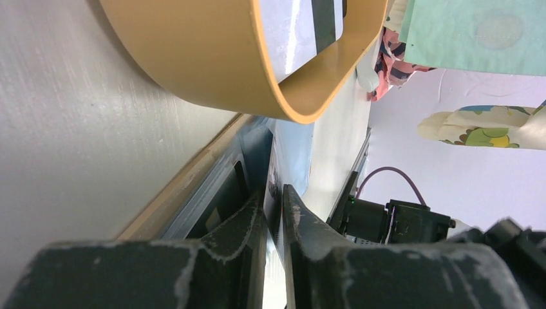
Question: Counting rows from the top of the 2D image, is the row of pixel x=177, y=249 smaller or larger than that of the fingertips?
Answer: larger

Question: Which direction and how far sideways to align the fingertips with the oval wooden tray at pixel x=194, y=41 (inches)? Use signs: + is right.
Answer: -0.5

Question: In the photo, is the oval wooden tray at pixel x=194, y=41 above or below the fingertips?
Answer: above

